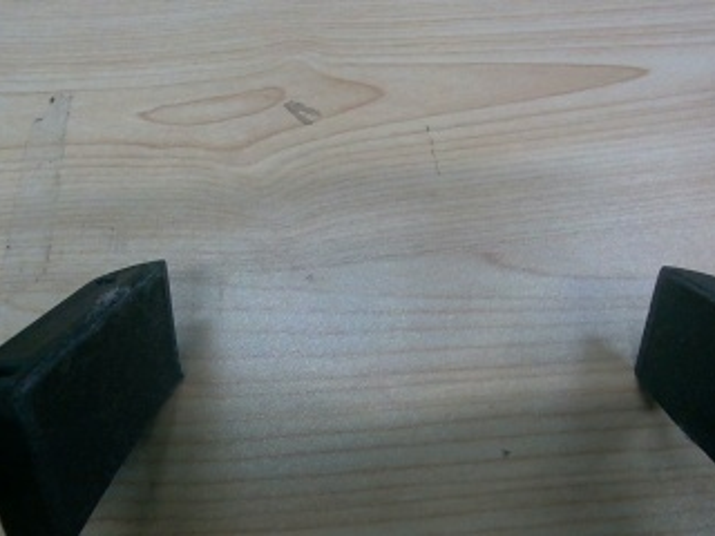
quick q: point (244, 367) under 0.056 m from the cam? Yes or no? no
Determine whether point (687, 217) is positioned at a distance of less than 0.3 m from the camera. Yes or no? yes
camera to point (575, 208) distance pls
In m, please. 0.112
Point (251, 244) closer than point (682, 414)? Yes or no? no
How far away does point (523, 289) sit from the point where this was shot (m)? 0.104
